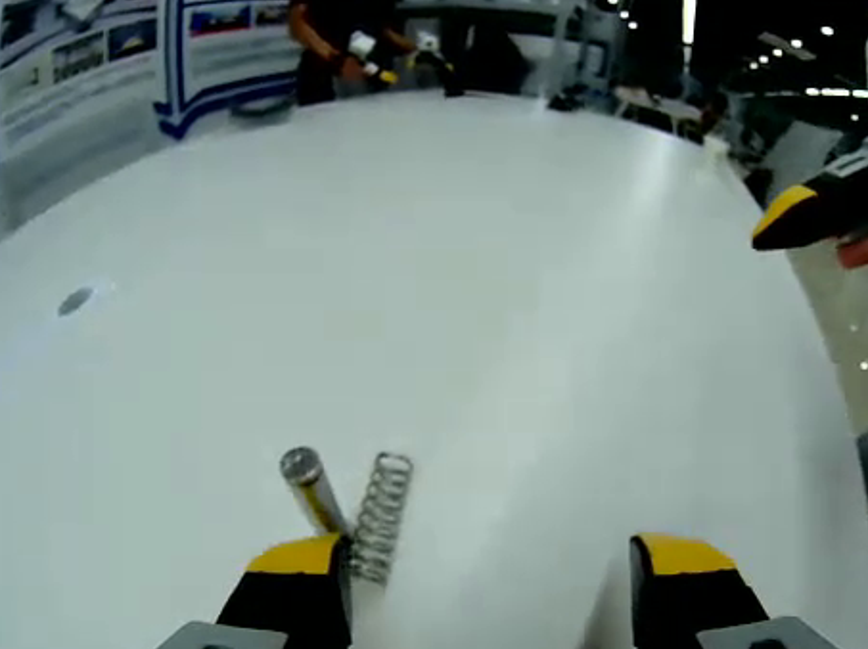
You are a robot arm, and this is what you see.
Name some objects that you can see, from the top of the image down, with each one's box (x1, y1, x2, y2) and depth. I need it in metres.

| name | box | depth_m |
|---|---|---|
| plastic storage bin | [588, 11, 625, 42] | 2.217 |
| silver cylindrical battery | [280, 446, 349, 534] | 0.094 |
| metal spring | [351, 452, 414, 584] | 0.141 |

